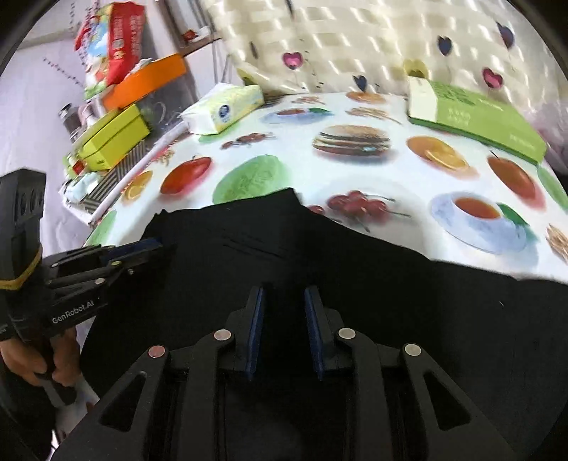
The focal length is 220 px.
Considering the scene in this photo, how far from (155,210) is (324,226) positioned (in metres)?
0.210

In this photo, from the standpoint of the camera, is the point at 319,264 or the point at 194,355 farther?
the point at 319,264

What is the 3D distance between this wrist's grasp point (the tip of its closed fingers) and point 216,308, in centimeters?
4.5

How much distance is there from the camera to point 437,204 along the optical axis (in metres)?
0.146

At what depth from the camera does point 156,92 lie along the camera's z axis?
42.0 cm

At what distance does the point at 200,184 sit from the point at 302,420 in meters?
0.250

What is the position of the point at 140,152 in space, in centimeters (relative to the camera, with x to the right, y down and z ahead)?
(-34.4, -21.0, 42.0)

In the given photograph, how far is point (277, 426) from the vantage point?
8.2 cm

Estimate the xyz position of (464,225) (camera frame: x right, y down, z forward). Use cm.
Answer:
(14.3, -1.1, 12.8)

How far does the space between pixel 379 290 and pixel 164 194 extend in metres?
0.268

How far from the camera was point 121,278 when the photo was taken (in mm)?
125

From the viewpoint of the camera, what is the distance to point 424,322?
92 millimetres

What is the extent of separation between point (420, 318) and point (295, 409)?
0.080m

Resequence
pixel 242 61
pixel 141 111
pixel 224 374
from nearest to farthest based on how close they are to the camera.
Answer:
pixel 224 374 → pixel 242 61 → pixel 141 111

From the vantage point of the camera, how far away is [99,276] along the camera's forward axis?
0.342 feet

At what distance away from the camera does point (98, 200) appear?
34.9 centimetres

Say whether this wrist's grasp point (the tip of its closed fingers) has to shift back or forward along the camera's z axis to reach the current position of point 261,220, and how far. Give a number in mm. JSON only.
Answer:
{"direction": "forward", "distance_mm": 39}

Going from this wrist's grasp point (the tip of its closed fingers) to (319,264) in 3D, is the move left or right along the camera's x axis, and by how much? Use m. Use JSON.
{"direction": "right", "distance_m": 0.022}

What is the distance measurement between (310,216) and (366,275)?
0.059 metres

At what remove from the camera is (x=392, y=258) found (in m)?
0.122

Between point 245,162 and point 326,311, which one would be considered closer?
point 326,311

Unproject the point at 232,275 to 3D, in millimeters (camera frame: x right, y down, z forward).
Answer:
(-34, 25, 148)

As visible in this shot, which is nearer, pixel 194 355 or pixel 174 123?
pixel 194 355

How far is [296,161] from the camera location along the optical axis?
0.223 m

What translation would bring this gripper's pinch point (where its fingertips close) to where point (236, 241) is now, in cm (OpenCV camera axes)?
(-3.6, -3.4, 3.8)

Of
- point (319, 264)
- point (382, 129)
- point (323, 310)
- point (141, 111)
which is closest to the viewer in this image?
point (323, 310)
